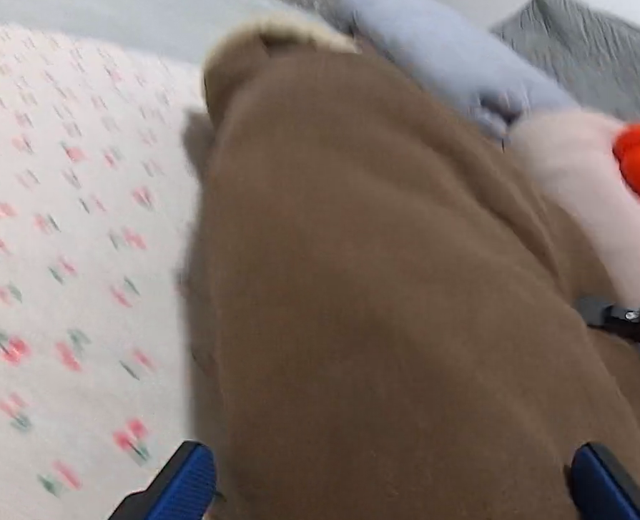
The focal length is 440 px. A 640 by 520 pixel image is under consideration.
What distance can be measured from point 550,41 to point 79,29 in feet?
5.040

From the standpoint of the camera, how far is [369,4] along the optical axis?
1078mm

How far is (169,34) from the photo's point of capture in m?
0.473

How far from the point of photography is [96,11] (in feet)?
1.402

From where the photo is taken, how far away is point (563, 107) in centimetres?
77.5

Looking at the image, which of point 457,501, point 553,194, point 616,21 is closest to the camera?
point 457,501

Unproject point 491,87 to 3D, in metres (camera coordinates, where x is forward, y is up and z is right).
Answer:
(0.702, 0.317, 0.288)

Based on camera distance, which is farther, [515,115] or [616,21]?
[616,21]

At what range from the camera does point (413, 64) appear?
2.692 ft

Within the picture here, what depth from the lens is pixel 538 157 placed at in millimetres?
671

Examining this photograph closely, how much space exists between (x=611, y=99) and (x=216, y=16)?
113.8cm

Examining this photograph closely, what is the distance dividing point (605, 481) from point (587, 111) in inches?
35.15

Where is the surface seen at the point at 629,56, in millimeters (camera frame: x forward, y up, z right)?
(1068, 722, 952)

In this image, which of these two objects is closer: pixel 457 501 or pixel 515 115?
pixel 457 501

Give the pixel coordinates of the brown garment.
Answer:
[396, 373]

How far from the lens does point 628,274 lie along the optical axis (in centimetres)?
50.1

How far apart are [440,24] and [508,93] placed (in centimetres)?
33.8

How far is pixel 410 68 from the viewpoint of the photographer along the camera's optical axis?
82.7 cm
